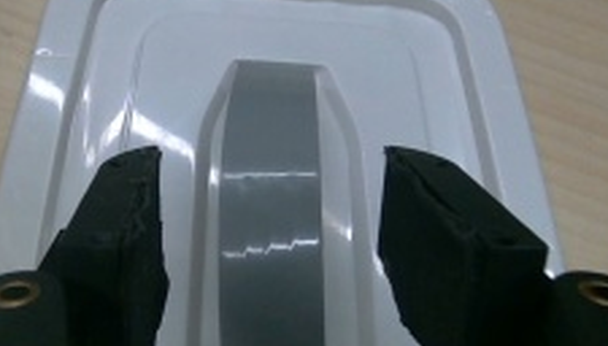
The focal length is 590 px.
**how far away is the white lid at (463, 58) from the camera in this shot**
The white lid at (463, 58) sits about 9.0 in away.

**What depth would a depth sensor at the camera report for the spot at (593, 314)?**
That's 2.7 in.

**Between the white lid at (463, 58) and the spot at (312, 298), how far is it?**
5.1 in

